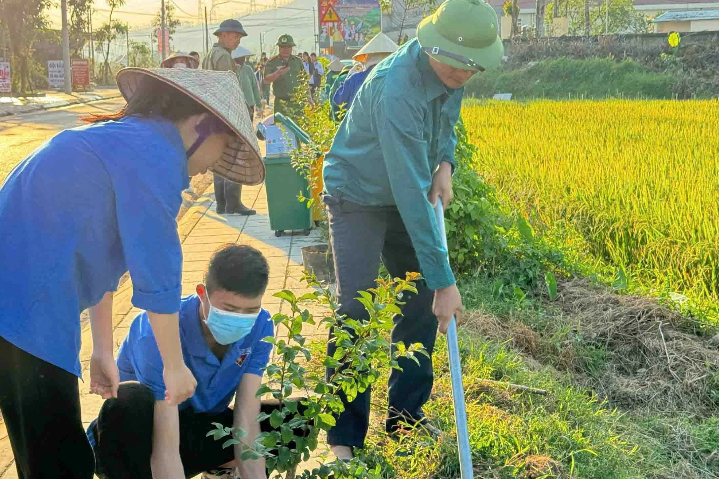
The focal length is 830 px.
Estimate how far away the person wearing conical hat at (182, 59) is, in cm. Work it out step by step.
Opposite edges: (162, 61), (199, 62)
True size ~ 32.5 cm
Size in pixels = sqrt((199 - 162)**2 + (62 - 61)**2) = 37 px
Distance = focal length * true size / size in pixels = 830 * 32.5 / 37 = 729.1 cm
